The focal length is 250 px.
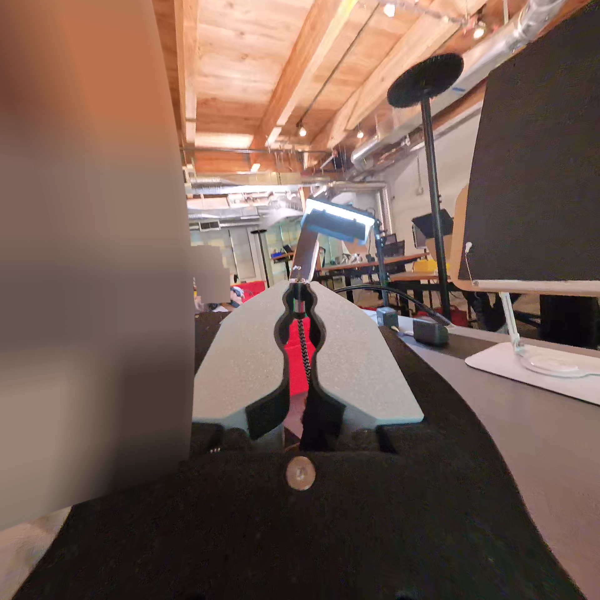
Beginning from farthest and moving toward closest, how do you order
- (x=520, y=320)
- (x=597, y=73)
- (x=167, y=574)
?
(x=520, y=320)
(x=597, y=73)
(x=167, y=574)

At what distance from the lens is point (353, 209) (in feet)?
3.129

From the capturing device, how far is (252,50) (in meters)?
2.866

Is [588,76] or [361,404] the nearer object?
[361,404]

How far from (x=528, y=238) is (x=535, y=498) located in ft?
1.267

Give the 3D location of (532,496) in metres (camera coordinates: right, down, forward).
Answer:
(0.224, 0.189, 0.242)

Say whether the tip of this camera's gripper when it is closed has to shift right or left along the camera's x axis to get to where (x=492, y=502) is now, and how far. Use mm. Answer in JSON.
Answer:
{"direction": "right", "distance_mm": 38}

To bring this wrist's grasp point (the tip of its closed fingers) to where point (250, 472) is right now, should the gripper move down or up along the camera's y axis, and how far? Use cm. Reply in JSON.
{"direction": "down", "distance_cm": 4.2}

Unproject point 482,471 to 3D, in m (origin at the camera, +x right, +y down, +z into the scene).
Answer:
(0.039, 0.037, 0.054)

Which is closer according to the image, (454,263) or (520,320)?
(454,263)

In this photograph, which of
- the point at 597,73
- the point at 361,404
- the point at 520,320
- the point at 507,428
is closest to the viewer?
the point at 361,404

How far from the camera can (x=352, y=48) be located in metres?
3.072

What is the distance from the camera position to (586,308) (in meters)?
1.515

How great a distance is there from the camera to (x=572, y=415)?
0.335 meters

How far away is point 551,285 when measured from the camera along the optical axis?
0.392 m

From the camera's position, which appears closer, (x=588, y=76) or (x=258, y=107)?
(x=588, y=76)

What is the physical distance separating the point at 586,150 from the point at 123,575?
61.9 centimetres

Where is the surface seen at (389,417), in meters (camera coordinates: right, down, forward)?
(0.023, 0.030, 0.064)

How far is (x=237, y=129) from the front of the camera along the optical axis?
173.01 inches

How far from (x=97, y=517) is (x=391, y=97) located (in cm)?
209.0

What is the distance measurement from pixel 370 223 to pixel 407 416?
985mm

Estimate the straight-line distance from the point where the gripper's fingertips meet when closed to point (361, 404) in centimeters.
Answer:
8.7

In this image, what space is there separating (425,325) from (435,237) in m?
1.219

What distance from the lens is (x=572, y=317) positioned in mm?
1610

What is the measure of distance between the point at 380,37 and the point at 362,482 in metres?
4.400

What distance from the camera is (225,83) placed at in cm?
331.6

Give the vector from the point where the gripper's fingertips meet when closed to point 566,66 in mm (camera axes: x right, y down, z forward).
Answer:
(429, -367, 260)
